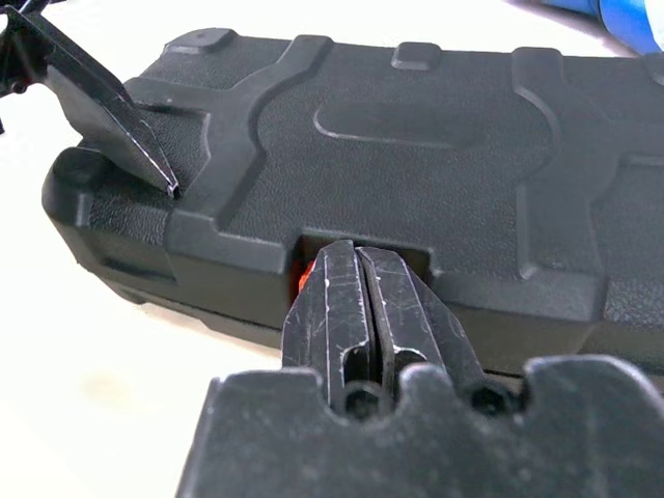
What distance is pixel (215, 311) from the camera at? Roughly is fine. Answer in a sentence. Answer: The z-distance from the camera to pixel (215, 311) is 14 centimeters.
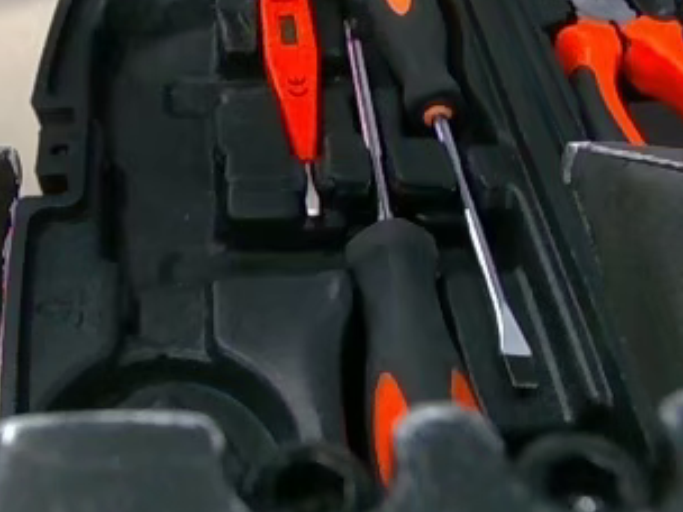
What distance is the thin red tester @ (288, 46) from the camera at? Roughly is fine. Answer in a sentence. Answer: The z-distance from the camera to the thin red tester @ (288, 46) is 28 centimeters.
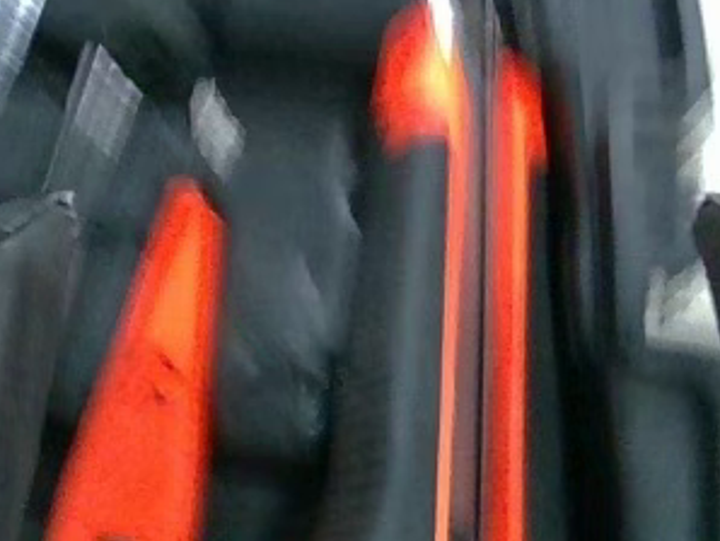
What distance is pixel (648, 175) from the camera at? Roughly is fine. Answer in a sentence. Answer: The z-distance from the camera to pixel (648, 175) is 14 centimeters.
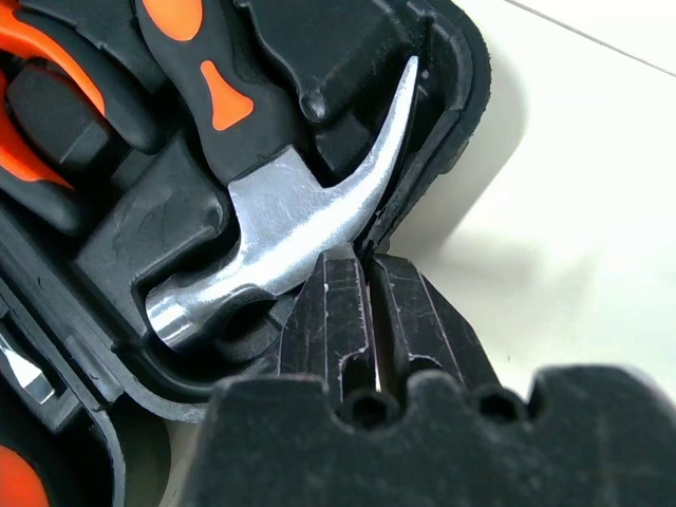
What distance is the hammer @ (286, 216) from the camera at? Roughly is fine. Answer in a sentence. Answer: The z-distance from the camera to the hammer @ (286, 216) is 11 centimeters.
